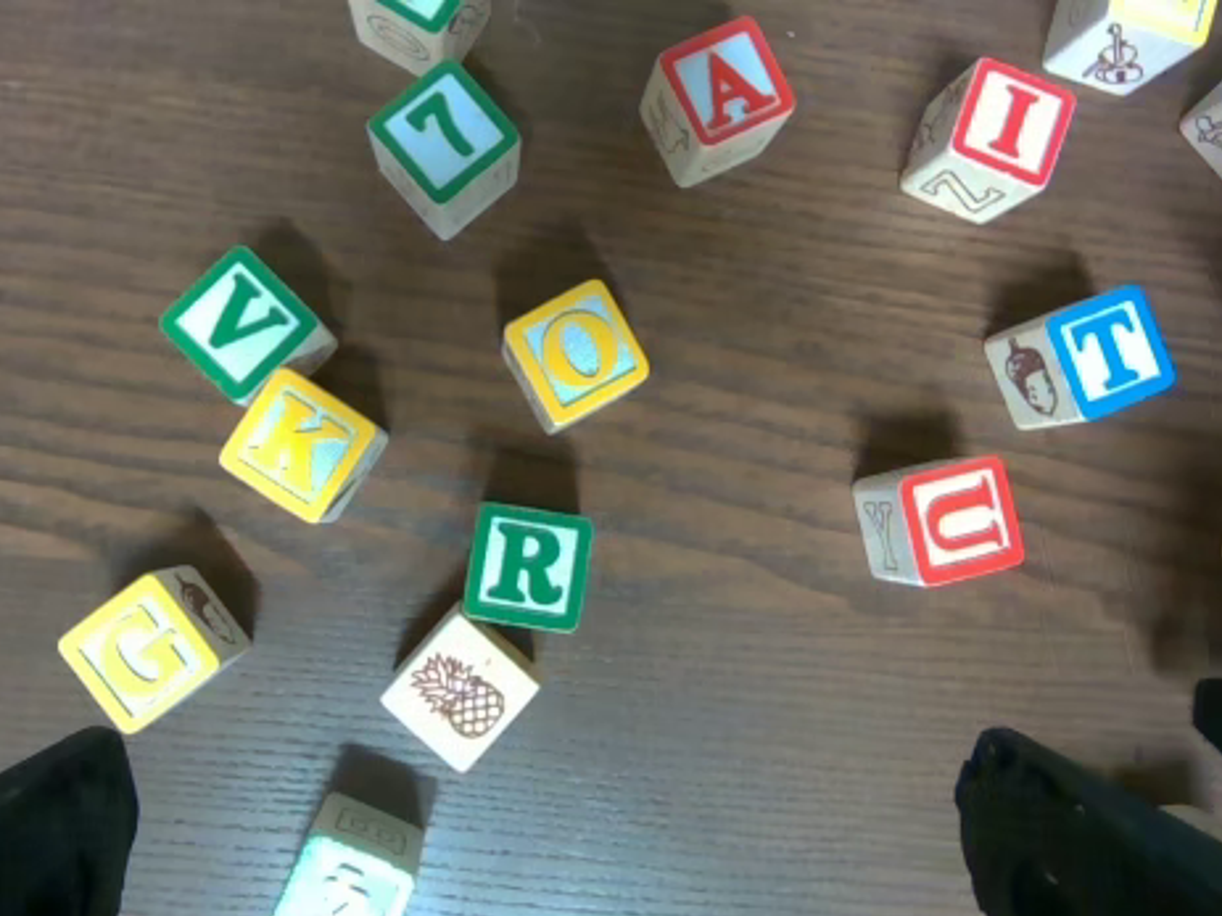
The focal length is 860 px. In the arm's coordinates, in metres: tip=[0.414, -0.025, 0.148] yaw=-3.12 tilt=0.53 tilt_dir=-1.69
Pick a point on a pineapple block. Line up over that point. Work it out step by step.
Pineapple block: at (460, 695)
Spot straight below the gripper: (496, 641)
Offset right in the image ≈ -0.008 m
Offset up in the image ≈ -0.014 m
Image right, in the arm's axes = (cos(yaw), sin(yaw)) = (cos(-3.12), sin(-3.12)) = (-1.000, -0.022)
Image up, in the arm's axes = (-sin(yaw), cos(yaw)) = (0.022, -1.000)
Move = offset right × image right + offset up × image up = -0.008 × (-1.000, -0.022) + (-0.014) × (0.022, -1.000) = (0.008, 0.014) m
Goal = tip + move = (0.414, -0.025) + (0.008, 0.014) = (0.422, -0.011) m
Distance to move = √(0.008² + 0.014²) = 0.016 m
Lined up to begin with (within 0.02 m)? 0.016 < 0.02, so yes
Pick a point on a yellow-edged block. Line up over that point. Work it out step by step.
Yellow-edged block: at (576, 360)
Spot straight below the gripper: (496, 641)
Offset right in the image ≈ 0.021 m
Offset up in the image ≈ 0.073 m
Image right, in the arm's axes = (cos(yaw), sin(yaw)) = (cos(-3.12), sin(-3.12)) = (-1.000, -0.022)
Image up, in the arm's axes = (-sin(yaw), cos(yaw)) = (0.022, -1.000)
Move = offset right × image right + offset up × image up = 0.021 × (-1.000, -0.022) + 0.073 × (0.022, -1.000) = (-0.019, -0.073) m
Goal = tip + move = (0.414, -0.025) + (-0.019, -0.073) = (0.395, -0.098) m
Distance to move = √((-0.019)² + (-0.073)²) = 0.075 m
Lined up to begin with (within 0.02 m)? 0.075 ≥ 0.02, so no
